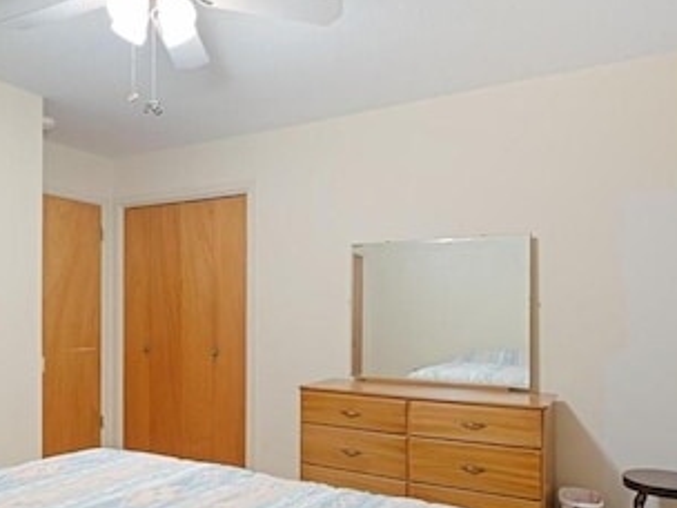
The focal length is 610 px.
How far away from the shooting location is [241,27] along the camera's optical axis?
2538mm

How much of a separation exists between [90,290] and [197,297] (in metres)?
0.83

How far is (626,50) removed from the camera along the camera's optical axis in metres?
2.93

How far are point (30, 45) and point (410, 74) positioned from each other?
5.81 feet

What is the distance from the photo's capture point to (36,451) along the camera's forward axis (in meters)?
3.06

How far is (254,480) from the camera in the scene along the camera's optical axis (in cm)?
171

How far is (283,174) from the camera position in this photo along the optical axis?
12.8 feet

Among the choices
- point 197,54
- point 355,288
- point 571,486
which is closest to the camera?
point 197,54

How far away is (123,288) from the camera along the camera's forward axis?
14.6 ft

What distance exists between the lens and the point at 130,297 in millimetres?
4428

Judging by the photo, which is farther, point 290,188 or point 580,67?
point 290,188

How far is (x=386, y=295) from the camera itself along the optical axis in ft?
11.7

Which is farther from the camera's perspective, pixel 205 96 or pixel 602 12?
pixel 205 96

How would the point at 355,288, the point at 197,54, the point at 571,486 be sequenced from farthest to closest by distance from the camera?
1. the point at 355,288
2. the point at 571,486
3. the point at 197,54

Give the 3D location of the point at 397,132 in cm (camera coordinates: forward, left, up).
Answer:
(359, -31, 67)

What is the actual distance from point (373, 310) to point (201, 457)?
1651 mm

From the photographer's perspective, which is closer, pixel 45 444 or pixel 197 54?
pixel 197 54

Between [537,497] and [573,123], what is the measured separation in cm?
177

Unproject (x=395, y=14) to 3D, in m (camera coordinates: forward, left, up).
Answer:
(2.49, -0.20, 0.92)

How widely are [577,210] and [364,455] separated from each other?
5.24 ft

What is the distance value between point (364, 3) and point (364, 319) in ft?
5.89

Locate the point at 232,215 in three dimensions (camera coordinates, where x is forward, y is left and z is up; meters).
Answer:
(4.09, 0.74, 0.25)

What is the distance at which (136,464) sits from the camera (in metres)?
1.82
